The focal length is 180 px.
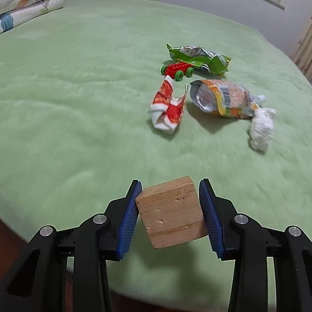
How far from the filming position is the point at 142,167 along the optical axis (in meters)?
0.187

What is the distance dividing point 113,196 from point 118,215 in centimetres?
8.2

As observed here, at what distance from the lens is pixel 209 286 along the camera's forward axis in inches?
5.07

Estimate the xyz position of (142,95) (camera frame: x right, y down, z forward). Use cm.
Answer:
(-2.1, -9.1, 26.7)

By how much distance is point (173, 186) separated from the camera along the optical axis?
0.108m

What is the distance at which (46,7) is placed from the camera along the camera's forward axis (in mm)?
697

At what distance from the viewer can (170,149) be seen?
208 mm

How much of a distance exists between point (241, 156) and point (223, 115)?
0.060 m

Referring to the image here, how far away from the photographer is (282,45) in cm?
151.2

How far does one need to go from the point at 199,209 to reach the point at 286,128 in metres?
0.287

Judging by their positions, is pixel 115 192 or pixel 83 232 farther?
pixel 115 192

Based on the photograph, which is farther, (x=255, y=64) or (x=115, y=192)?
(x=255, y=64)

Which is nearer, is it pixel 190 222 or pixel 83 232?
pixel 83 232

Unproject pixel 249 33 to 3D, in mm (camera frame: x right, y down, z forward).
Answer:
(589, -776, 870)

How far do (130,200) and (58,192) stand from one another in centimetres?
10.3

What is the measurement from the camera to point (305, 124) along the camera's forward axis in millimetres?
298

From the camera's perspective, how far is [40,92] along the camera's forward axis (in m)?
0.242
